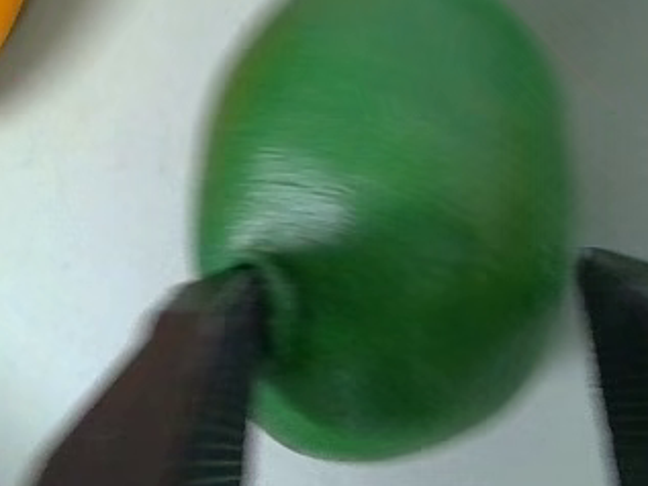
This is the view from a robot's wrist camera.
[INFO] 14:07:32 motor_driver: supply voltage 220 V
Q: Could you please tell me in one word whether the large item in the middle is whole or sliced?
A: Whole
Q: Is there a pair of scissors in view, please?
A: No, there are no scissors in view.
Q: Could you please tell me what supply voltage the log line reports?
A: It reports 220 V.
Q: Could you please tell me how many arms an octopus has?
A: An octopus has eight arms.
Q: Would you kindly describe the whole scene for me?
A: A large, smooth green object that looks like a fruit sits between two dark gripper fingers, above a pale surface. A small part of something orange shows in the top-left corner. The picture is somewhat blurry.
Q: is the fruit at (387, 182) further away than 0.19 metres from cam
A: no
